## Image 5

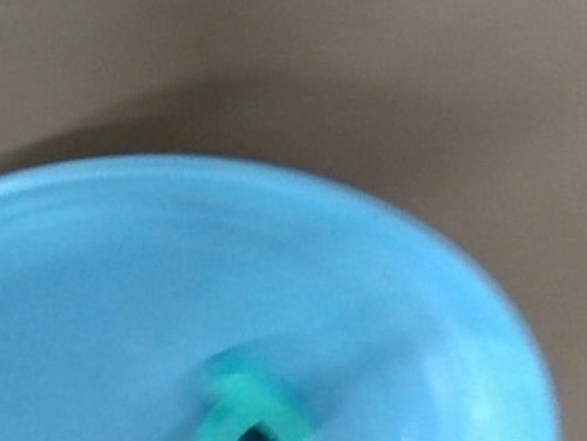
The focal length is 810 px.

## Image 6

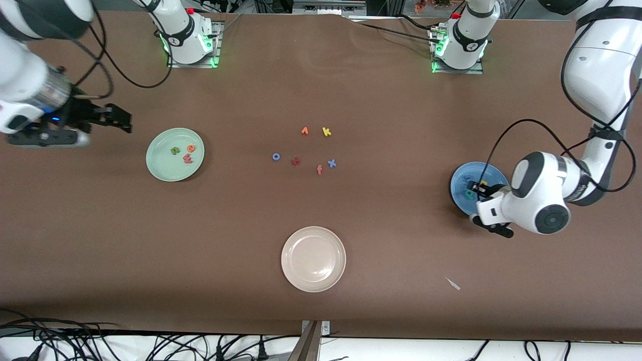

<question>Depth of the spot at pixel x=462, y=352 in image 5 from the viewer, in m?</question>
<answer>Roughly 0.187 m from the viewpoint.</answer>
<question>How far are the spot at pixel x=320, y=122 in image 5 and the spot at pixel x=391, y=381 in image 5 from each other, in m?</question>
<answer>The distance is about 0.067 m.</answer>
